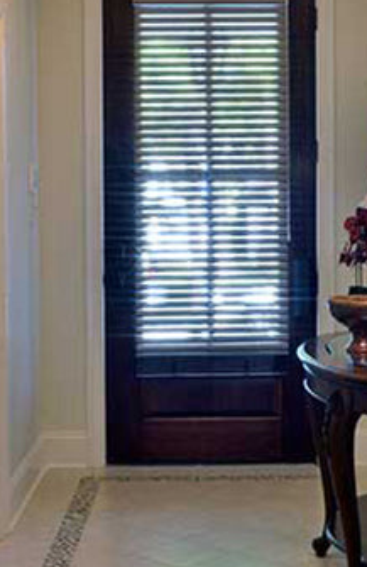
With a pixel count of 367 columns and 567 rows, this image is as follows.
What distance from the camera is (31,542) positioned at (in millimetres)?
4305

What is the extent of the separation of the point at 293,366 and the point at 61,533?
1.48 metres

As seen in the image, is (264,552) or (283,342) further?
(283,342)

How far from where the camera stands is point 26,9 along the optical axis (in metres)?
4.84

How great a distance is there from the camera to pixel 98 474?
5.25 m

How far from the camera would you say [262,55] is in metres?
5.17

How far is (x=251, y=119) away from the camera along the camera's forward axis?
5187mm

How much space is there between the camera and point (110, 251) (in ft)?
17.3

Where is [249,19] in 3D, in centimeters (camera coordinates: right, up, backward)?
(32, 129, -515)

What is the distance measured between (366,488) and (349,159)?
1568 mm

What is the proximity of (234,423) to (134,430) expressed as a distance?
49cm

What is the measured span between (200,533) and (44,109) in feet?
7.11

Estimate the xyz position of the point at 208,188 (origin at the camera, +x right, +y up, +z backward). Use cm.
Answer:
(12, 46, -520)

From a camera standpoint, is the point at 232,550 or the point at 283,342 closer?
the point at 232,550

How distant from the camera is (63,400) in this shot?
211 inches

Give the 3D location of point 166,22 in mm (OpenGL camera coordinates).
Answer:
(-83, 1270, -5160)

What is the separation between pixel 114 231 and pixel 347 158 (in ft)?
3.95

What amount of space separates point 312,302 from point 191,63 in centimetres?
131

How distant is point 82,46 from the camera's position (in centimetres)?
519

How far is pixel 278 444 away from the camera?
5360mm
